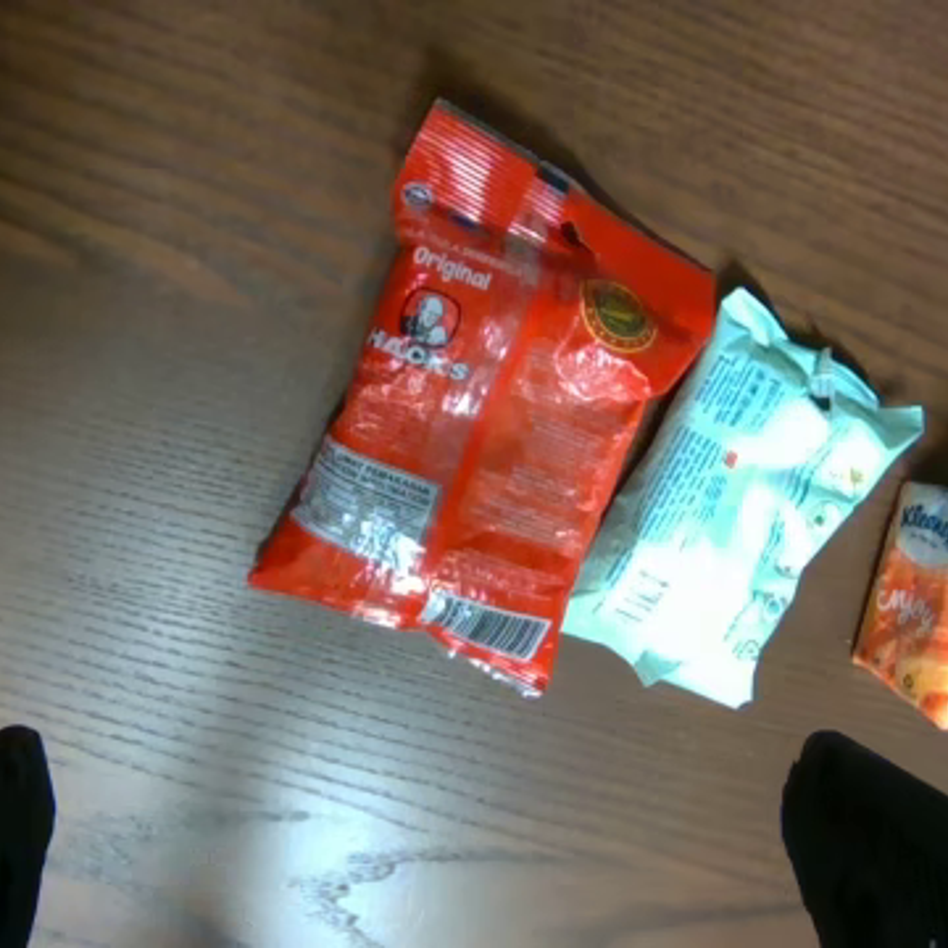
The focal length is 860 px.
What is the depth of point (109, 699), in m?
0.314
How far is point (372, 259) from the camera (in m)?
0.285
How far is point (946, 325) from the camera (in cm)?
30.5
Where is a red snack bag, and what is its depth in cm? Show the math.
Location: (543, 319)
Opposite edges: (409, 626), (579, 189)
Size in the image = √((579 - 409)² + (626 - 189)²) = 469 px
Actual size ≈ 15.0 cm
Distance = focal length × actual size / size in the image = 860 × 15.0 / 469 = 27.5 cm
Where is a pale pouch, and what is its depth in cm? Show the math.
Location: (778, 446)
Opposite edges: (632, 661), (828, 356)
Size in the image = √((828 - 632)² + (661 - 356)²) = 363 px
Actual size ≈ 12.6 cm
Distance = focal length × actual size / size in the image = 860 × 12.6 / 363 = 29.9 cm
